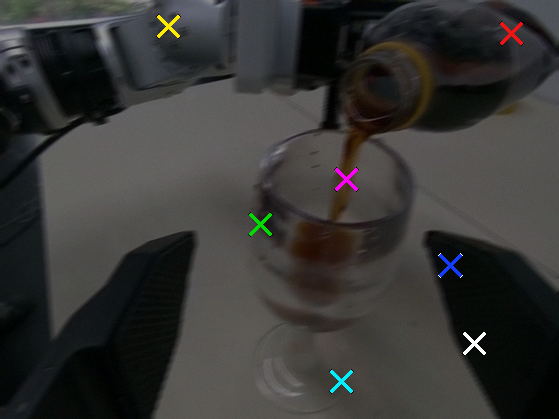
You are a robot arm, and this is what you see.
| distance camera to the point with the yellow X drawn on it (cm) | 21.8 |
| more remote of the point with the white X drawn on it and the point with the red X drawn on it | point with the red X drawn on it |
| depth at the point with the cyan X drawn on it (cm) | 24.0 |
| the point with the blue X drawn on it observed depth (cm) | 9.0 |
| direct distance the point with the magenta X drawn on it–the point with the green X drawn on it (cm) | 4.0 |
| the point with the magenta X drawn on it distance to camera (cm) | 14.4 |
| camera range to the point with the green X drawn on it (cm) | 14.4 |
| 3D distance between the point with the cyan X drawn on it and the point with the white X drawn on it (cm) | 18.4 |
